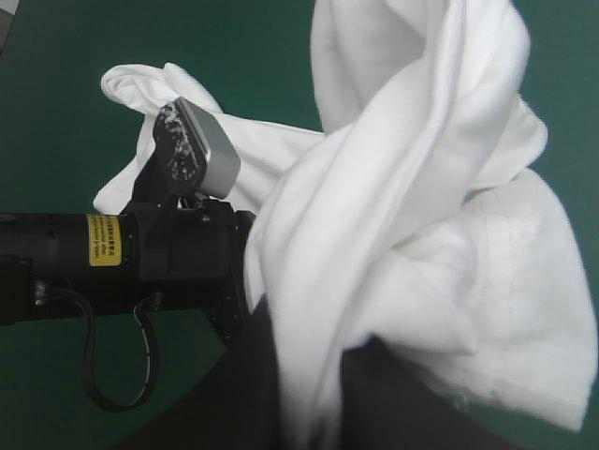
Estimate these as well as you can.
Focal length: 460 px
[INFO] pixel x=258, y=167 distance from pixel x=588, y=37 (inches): 10
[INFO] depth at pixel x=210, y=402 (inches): 3
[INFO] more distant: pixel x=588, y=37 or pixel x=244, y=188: pixel x=244, y=188
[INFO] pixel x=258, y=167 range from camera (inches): 15
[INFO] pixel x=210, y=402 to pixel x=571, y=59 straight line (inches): 13
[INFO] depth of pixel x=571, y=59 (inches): 12
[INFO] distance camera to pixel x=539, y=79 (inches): 12
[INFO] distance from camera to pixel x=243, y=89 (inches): 17
